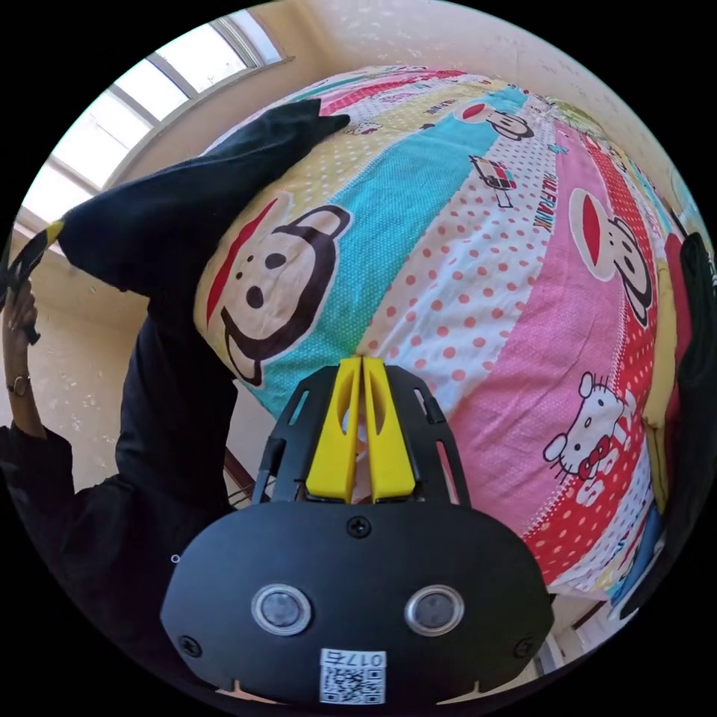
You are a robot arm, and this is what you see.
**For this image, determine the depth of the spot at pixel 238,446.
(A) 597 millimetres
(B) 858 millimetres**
(B)

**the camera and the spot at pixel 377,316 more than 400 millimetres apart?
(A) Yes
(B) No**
(B)

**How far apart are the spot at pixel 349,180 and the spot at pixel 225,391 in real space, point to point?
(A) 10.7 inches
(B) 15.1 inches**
(B)

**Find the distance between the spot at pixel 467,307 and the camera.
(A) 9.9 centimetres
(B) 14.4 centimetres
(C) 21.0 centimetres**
(B)

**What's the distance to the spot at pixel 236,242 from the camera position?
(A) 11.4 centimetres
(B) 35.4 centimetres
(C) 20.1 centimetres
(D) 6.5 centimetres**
(C)

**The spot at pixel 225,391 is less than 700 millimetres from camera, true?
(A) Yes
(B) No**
(A)

